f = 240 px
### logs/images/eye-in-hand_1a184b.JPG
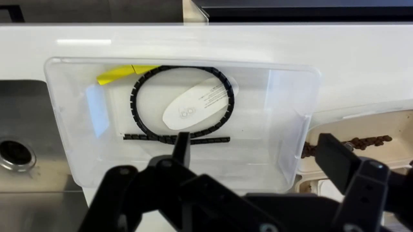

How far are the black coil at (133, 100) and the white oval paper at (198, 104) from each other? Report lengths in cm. About 11.2 centimetres.
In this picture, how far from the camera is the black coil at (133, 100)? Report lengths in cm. Approximately 40.7 centimetres.
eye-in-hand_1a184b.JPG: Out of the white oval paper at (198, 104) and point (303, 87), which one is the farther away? The white oval paper at (198, 104) is deeper.
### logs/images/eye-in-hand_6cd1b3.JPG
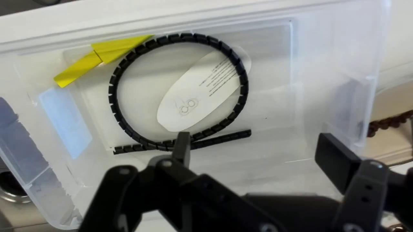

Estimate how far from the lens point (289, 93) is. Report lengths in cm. It's roughly 31.1 centimetres from the lens.
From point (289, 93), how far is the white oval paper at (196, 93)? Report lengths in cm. Straight line: 12.1 centimetres.
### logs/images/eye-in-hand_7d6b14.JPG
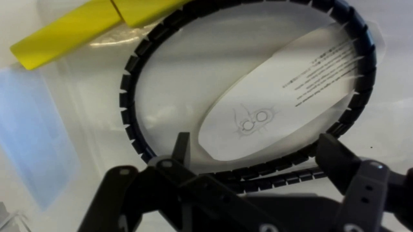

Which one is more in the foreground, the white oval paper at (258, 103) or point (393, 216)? The white oval paper at (258, 103), I think.
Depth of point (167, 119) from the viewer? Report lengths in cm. It's roughly 18.3 centimetres from the lens.
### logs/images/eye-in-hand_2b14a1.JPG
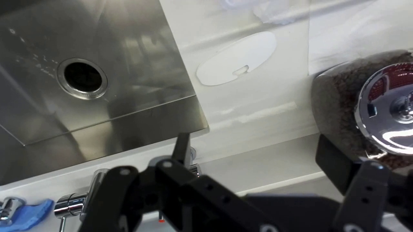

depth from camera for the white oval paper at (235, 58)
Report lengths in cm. Looks like 41.2 centimetres.
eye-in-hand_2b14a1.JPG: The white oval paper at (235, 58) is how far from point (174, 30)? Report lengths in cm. About 11.3 centimetres.
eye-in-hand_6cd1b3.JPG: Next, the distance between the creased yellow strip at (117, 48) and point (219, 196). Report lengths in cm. I get 22.0 centimetres.
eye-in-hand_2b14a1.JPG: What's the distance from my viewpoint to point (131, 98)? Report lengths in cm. It's roughly 63.8 centimetres from the lens.
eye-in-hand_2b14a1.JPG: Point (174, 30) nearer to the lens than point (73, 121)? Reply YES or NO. YES
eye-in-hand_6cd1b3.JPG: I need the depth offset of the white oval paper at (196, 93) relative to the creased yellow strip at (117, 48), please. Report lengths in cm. The white oval paper at (196, 93) is 5.5 centimetres farther back.
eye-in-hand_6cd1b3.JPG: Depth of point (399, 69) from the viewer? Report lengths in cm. 30.2 centimetres or so.
